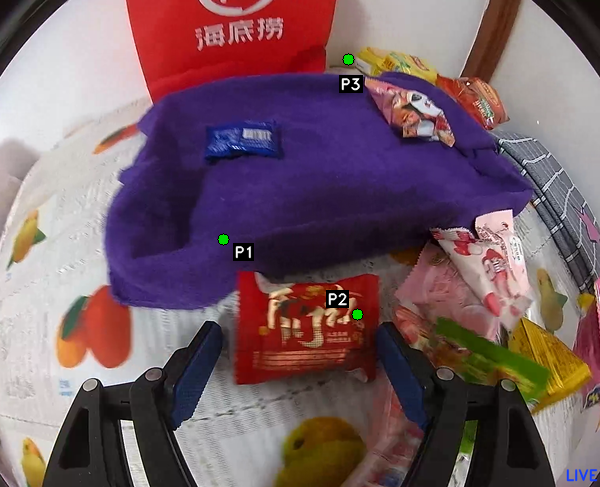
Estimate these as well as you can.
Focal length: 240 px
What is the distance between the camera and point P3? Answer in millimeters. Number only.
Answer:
351
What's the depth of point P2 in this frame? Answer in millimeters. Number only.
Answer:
107
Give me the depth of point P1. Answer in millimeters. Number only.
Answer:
102
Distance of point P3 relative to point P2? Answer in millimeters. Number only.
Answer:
457
